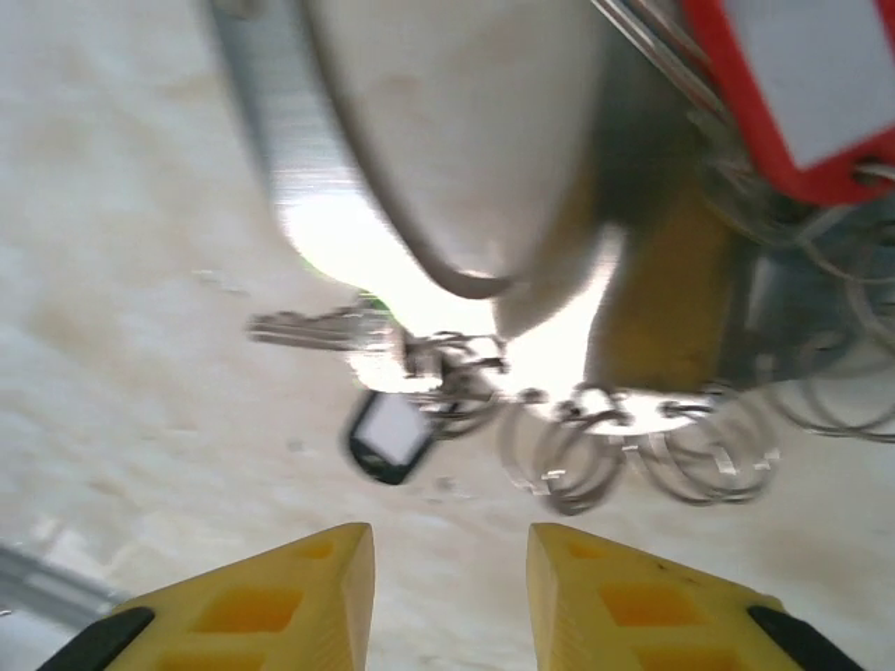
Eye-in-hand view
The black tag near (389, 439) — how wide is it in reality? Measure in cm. 2.1 cm
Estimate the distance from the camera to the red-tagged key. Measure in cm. 7.2 cm
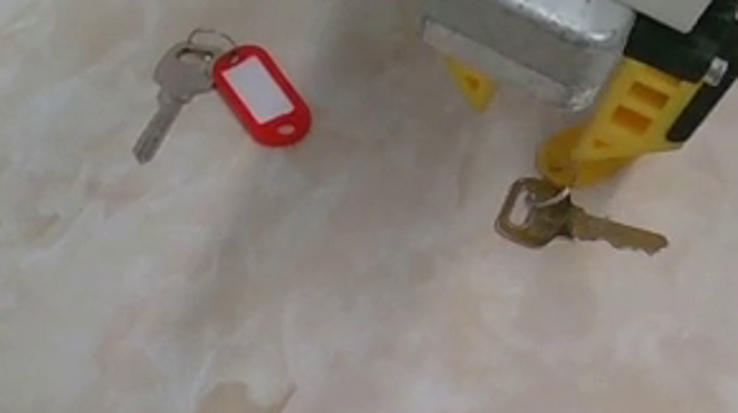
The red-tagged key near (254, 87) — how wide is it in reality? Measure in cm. 2.2 cm
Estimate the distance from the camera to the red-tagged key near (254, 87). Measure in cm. 35.1 cm
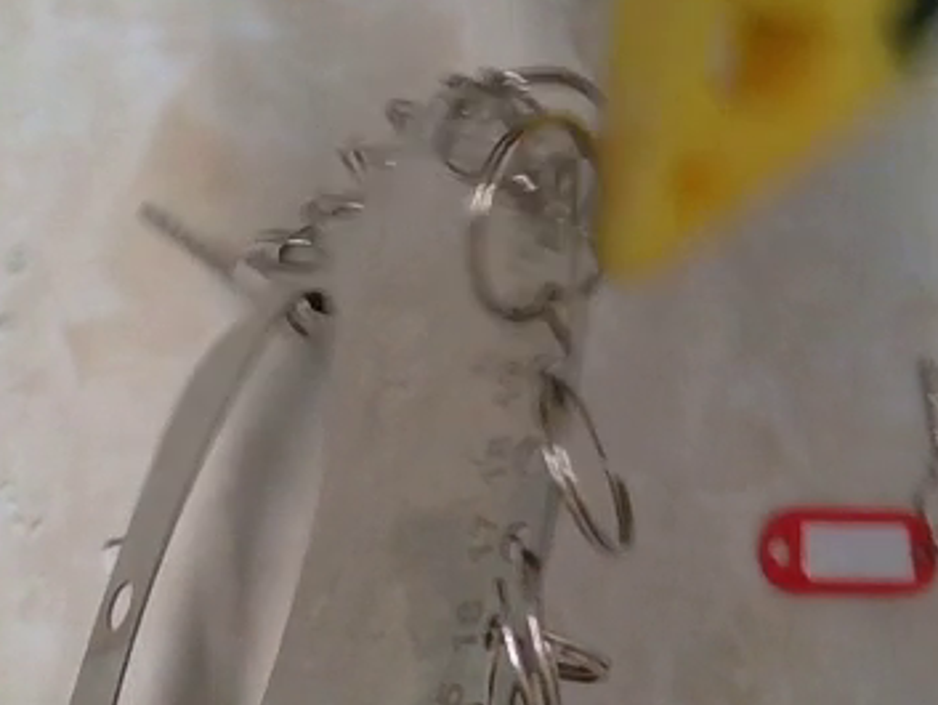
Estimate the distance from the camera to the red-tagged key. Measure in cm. 26.2 cm
